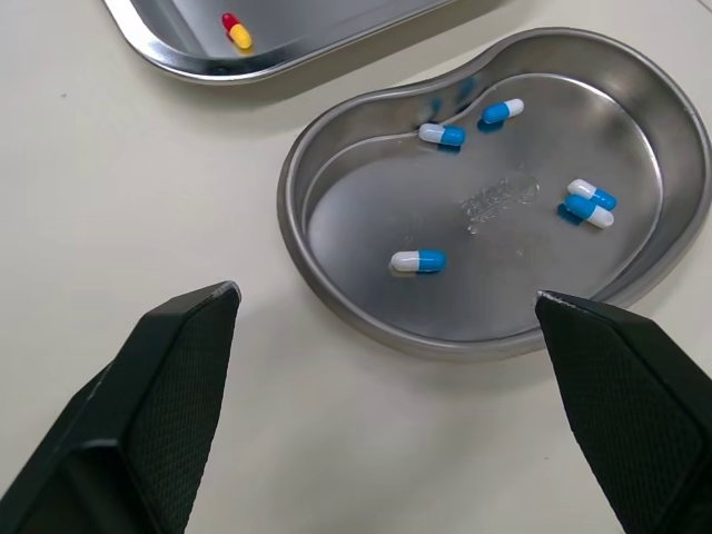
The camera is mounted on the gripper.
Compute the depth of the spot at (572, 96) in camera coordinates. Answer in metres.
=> 0.200 meters
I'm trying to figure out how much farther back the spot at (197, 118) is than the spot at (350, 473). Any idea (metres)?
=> 0.053 meters
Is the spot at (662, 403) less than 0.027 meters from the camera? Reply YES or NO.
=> NO
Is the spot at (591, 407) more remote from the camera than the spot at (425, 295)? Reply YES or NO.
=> NO
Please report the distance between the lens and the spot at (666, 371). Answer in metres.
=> 0.064 meters
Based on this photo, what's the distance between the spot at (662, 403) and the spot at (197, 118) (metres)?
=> 0.201 meters
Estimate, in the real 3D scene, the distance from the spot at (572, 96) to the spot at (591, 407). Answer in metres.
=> 0.172 meters
